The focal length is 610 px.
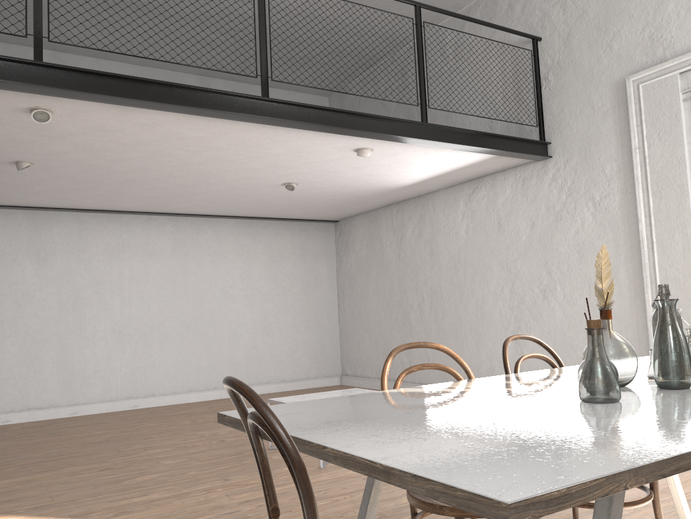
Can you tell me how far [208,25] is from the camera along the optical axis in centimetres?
711

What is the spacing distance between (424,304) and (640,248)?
2928 mm

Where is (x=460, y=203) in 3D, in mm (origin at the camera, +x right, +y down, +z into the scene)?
(1320, -640, 7008)

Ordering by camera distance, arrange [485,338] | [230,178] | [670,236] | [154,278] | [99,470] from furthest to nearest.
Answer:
[154,278], [485,338], [230,178], [670,236], [99,470]

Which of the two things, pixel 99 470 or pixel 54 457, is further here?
pixel 54 457

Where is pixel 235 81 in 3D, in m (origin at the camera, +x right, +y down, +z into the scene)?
(-1.57, -2.54, 8.80)

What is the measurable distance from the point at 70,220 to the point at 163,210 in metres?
1.10

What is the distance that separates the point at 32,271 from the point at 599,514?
7330mm

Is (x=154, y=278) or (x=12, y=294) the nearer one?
(x=12, y=294)

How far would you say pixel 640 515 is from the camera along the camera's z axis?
2.94m

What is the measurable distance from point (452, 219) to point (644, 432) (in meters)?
6.04

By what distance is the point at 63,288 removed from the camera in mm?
7337

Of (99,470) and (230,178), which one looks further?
(230,178)

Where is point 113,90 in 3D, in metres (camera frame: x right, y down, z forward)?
(-1.45, -1.06, 3.84)

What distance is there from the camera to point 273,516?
142 cm

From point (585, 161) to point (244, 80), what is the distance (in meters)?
5.11

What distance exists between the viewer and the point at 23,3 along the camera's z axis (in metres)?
6.42

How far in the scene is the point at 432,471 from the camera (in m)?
0.97

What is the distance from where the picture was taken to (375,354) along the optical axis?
27.7ft

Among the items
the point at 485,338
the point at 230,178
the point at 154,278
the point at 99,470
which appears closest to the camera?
the point at 99,470

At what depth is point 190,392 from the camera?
7989 millimetres

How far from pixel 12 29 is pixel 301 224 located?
4.33 m

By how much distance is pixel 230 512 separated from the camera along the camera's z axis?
130 inches
